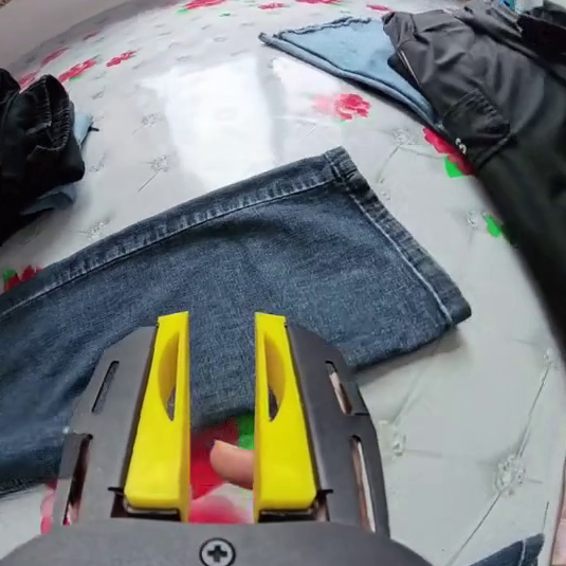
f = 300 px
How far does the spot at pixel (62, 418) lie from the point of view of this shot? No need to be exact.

Approximately 19 cm.

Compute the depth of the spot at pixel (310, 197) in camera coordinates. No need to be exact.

Approximately 28 cm.

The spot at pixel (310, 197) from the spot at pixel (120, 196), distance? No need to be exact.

Approximately 22 cm.

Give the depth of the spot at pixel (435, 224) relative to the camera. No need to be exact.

Approximately 28 cm.

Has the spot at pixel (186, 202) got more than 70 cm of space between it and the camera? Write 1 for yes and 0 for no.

0

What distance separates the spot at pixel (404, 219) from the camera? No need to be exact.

Approximately 28 cm.

